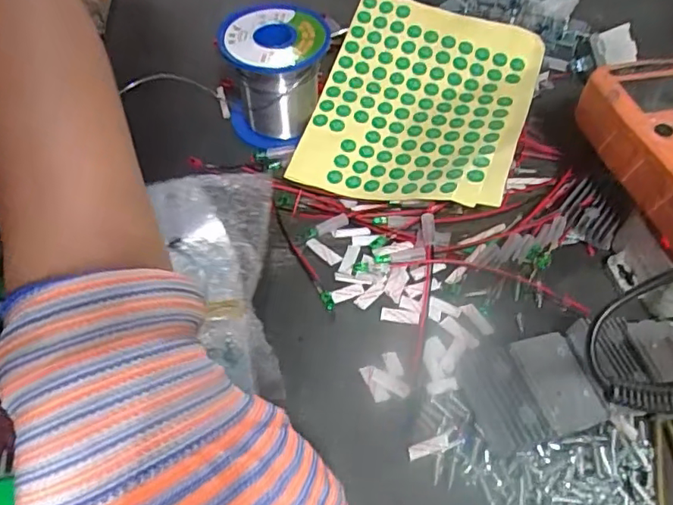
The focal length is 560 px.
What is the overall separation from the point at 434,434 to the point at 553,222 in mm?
143

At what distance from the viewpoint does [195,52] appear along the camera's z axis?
1.570ft

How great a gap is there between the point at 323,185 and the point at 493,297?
0.398 ft

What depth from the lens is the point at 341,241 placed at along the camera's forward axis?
314 millimetres

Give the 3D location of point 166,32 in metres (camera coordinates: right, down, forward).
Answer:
(-0.151, -0.195, 0.500)

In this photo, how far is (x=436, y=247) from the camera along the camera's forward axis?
0.301 metres

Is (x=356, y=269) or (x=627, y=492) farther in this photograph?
(x=356, y=269)

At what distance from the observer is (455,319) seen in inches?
11.12

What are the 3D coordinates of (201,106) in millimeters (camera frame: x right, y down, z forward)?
(-92, -101, 387)

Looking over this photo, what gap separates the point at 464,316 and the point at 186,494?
0.182 meters

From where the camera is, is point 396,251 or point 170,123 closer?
point 396,251

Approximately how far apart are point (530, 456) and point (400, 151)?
7.55 inches

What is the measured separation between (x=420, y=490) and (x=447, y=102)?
0.786 feet

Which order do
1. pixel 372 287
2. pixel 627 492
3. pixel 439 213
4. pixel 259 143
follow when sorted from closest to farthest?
pixel 627 492, pixel 372 287, pixel 439 213, pixel 259 143

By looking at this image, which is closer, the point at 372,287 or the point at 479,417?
the point at 479,417

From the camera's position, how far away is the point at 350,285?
29.2 centimetres

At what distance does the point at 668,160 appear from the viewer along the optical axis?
265mm

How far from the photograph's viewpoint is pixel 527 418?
0.784ft

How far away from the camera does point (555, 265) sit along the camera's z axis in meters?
0.304

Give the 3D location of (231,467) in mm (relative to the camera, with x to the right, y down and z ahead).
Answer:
(-28, 57, 146)

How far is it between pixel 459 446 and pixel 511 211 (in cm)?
14.8

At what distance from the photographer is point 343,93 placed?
0.370 metres

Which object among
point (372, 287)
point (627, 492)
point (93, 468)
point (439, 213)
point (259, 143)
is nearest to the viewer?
point (93, 468)
